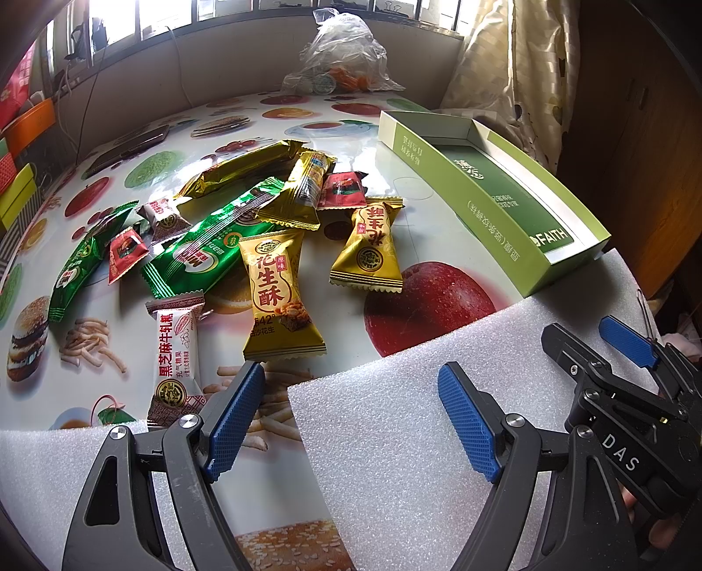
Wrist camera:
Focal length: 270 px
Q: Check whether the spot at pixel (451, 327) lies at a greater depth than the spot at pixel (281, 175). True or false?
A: false
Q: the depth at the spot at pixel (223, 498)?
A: Roughly 8.4 centimetres from the viewpoint.
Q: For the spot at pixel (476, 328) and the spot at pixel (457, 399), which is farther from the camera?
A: The spot at pixel (476, 328), by depth.
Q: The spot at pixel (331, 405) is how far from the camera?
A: 11.0 centimetres.
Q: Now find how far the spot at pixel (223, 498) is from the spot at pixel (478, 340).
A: About 14.9 centimetres apart.
